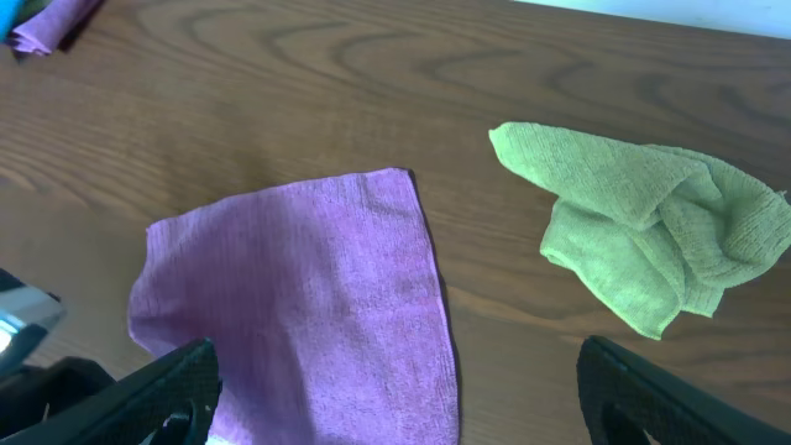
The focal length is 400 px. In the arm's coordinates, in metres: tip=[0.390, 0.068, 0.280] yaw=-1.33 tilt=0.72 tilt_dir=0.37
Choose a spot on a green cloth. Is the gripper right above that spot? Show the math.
Green cloth: at (669, 229)
Spot straight below the gripper: (428, 345)
Gap right in the picture: about 0.209 m
Gap up in the picture: about 0.097 m
Picture right, in the arm's axes = (cos(yaw), sin(yaw)) = (cos(-1.33), sin(-1.33)) = (0.238, -0.971)
Picture up, in the arm's axes = (-sin(yaw), cos(yaw)) = (0.971, 0.238)
Move = gap right * picture right + gap up * picture up = 0.209 * (0.238, -0.971) + 0.097 * (0.971, 0.238) = (0.144, -0.180) m
Goal = tip + move = (0.390, 0.068) + (0.144, -0.180) = (0.534, -0.112) m
Length of the move = sqrt(0.144^2 + (-0.180)^2) = 0.231 m
Lined up (within 0.02 m)? 0.231 >= 0.02, so no
